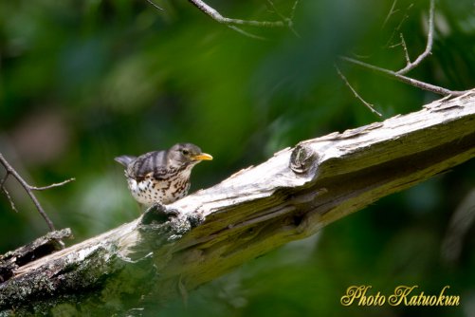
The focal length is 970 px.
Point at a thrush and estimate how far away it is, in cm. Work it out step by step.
Position in the image: (161, 173)
Edge pixels: (128, 185), (210, 155)
Apparent span = √((210 - 128)² + (185 - 155)²) = 87 px
True span ≈ 14.5 cm
Depth = focal length · true span / apparent span = 970 · 14.5 / 87 = 161.7 cm
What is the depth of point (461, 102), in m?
0.930
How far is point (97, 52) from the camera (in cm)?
58.0
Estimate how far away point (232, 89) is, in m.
0.506
